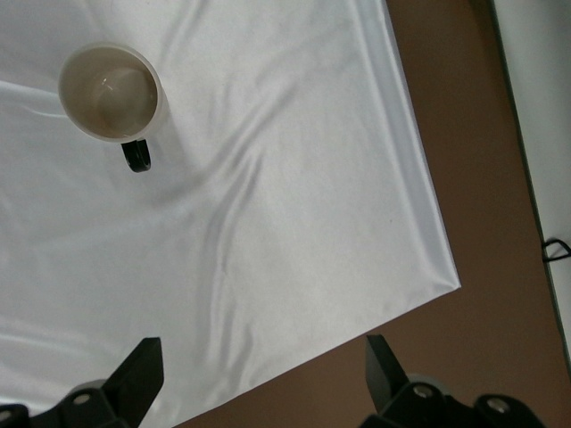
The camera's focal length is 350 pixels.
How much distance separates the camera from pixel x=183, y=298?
46 cm
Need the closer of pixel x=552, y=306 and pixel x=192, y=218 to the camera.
Pixel x=192, y=218
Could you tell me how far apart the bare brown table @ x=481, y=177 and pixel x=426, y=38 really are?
23 cm
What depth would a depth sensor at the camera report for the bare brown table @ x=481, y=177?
54 cm
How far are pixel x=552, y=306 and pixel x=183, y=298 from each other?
64 cm
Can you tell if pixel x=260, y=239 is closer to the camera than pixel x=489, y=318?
Yes
